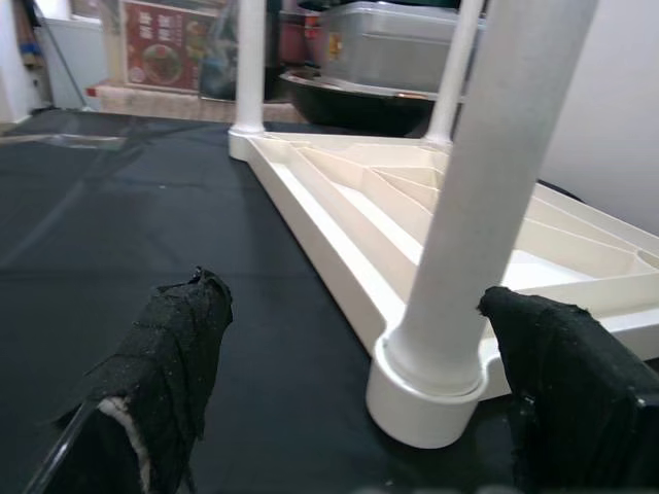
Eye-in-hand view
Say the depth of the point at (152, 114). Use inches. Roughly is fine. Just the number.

41

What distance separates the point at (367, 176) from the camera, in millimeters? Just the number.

488

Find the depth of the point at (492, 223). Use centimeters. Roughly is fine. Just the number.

16

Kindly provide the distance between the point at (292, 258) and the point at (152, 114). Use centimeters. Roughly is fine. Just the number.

88

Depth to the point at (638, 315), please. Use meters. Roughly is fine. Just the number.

0.25

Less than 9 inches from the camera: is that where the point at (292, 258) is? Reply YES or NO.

NO

